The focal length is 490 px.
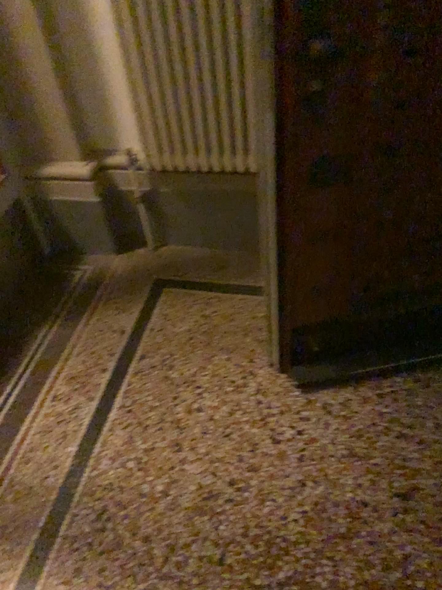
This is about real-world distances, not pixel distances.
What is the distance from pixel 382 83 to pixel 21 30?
127cm

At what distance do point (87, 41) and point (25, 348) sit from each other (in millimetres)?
1122

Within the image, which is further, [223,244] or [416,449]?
[223,244]

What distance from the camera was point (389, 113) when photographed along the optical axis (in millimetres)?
1049

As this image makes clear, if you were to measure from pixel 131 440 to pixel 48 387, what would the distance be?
385mm

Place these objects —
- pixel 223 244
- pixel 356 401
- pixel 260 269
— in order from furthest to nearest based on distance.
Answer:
pixel 223 244 → pixel 260 269 → pixel 356 401

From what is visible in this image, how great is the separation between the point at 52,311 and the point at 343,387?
1.16 m

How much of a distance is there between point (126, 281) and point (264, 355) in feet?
2.33

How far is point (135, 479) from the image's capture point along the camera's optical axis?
1.42 m

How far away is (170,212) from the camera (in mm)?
2080

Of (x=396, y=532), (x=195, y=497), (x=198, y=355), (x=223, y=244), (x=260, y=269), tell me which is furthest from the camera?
(x=223, y=244)

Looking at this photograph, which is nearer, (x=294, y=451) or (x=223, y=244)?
(x=294, y=451)

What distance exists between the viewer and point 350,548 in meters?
1.25

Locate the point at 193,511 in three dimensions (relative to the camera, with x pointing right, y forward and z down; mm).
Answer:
(-73, 1344, 611)

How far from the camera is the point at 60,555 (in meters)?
1.29

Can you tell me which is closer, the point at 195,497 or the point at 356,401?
the point at 195,497

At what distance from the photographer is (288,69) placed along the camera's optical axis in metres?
0.95

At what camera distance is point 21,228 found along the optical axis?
2.06 metres

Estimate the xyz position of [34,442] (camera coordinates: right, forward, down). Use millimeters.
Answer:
(-583, 1539, 483)

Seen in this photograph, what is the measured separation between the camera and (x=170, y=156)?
1.84 meters

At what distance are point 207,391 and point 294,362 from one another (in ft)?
1.02

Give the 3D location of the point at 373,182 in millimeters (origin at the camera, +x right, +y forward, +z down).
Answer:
(357, 1142, -249)

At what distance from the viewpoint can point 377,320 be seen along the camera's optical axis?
151cm
